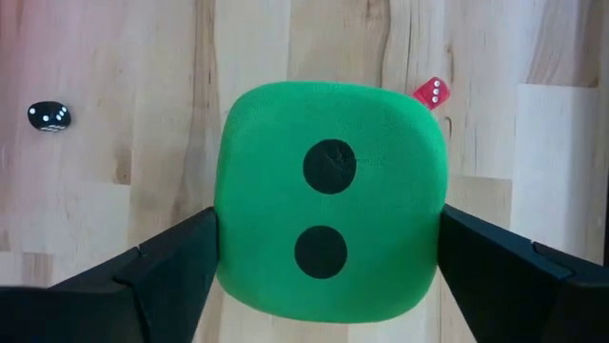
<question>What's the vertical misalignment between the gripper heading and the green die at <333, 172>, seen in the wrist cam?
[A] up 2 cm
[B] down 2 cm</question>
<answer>A</answer>
